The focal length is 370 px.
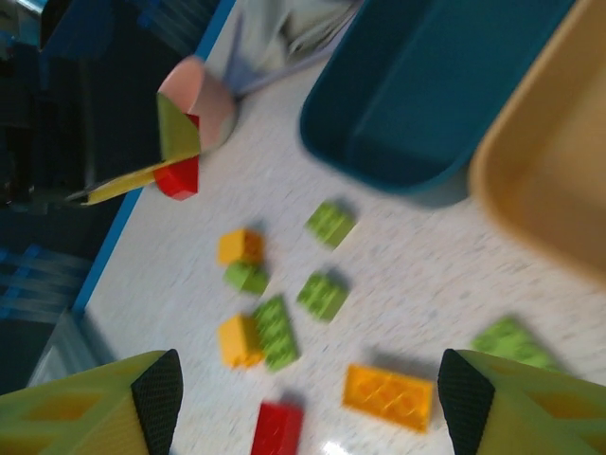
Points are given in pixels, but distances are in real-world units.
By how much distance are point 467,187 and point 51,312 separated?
0.71 m

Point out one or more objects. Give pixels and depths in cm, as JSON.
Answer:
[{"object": "red lego", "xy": [276, 429], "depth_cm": 29.6}, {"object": "orange lego", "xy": [388, 392], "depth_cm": 25.5}]

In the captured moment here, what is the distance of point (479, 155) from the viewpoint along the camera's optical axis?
21.7 cm

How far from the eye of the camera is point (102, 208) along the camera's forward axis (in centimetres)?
66.1

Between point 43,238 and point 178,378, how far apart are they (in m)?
0.66

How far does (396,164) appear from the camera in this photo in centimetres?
32.6

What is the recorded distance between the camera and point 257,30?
0.48 meters

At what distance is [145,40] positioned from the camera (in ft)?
2.04

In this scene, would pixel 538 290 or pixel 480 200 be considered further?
pixel 538 290

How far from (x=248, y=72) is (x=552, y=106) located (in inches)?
15.35

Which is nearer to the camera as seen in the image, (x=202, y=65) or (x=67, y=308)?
(x=202, y=65)

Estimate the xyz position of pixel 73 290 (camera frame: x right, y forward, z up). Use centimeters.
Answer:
(-42.1, 66.9, -10.8)

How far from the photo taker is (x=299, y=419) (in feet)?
1.00

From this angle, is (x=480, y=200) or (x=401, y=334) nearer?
(x=480, y=200)

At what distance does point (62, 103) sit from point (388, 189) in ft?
0.61

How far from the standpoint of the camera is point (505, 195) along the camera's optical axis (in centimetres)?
24.5

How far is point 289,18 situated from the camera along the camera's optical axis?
430 mm

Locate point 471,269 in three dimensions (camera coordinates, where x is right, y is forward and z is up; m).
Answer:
(0.119, 0.264, -0.027)
